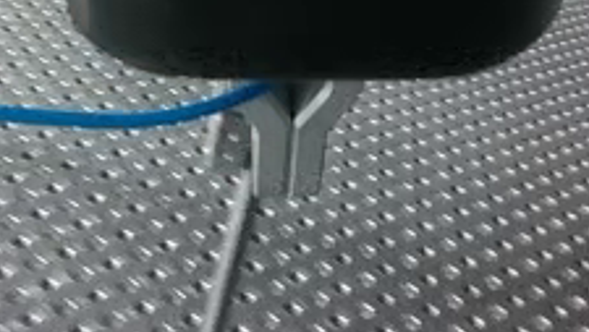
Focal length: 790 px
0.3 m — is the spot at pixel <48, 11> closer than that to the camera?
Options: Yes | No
No
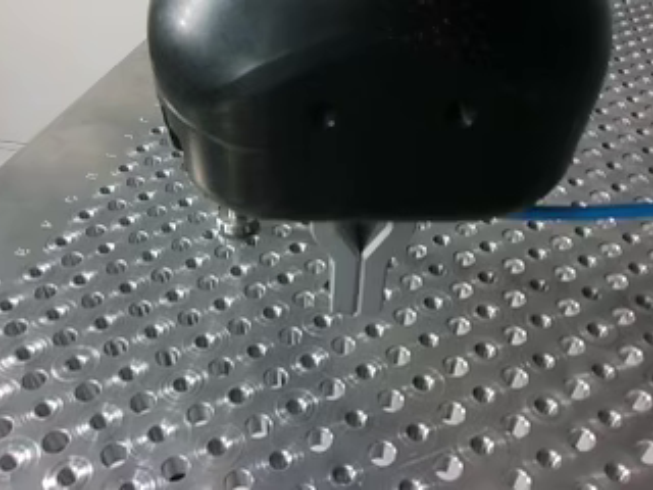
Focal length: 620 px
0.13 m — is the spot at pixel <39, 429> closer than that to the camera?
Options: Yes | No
No
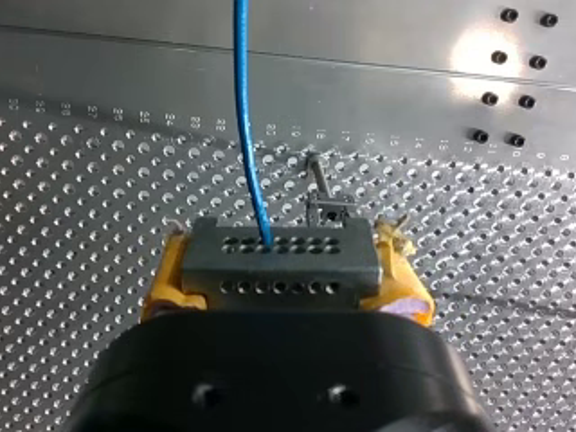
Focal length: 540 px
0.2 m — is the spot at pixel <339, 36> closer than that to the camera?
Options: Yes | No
No
